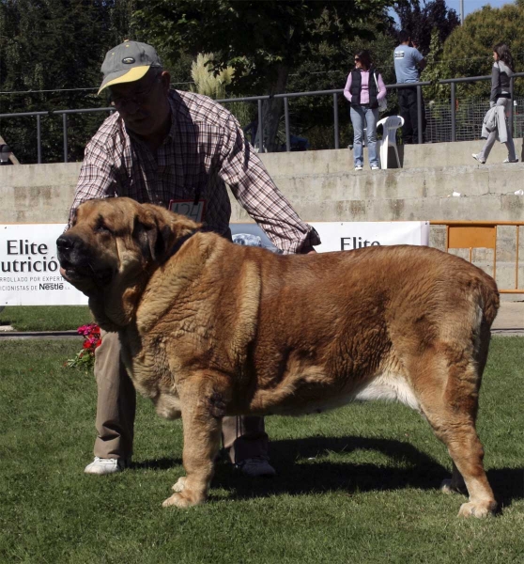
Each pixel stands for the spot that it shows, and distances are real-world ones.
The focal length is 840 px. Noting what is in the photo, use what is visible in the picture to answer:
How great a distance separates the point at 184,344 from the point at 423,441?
2.44m

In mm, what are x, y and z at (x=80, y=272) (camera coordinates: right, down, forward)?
(-910, -49, 4230)

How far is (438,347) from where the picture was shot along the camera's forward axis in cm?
433

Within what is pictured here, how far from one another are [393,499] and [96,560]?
173cm

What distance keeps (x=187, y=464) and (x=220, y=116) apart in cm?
207

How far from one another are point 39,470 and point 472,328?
2859 mm

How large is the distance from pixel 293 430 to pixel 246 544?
248cm

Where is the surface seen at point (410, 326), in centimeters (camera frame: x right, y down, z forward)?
(77, 23, 439)

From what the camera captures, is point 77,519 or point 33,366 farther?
point 33,366

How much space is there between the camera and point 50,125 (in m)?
22.4

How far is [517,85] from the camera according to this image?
26.9 meters

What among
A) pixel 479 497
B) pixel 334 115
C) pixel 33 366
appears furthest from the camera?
pixel 334 115

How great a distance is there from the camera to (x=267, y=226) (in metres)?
5.12

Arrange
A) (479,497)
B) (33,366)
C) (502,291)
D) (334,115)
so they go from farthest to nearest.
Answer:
(334,115)
(502,291)
(33,366)
(479,497)

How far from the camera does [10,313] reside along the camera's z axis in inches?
528

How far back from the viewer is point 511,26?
51.0 m

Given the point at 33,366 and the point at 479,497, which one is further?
the point at 33,366

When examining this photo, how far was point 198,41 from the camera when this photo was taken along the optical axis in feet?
69.3

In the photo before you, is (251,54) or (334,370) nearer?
(334,370)

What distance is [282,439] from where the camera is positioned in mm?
6320

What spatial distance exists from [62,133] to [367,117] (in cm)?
970

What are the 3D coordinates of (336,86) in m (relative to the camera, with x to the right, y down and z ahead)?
(3.31, -8.65, 37.50)

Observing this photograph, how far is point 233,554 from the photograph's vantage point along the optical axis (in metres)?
3.97
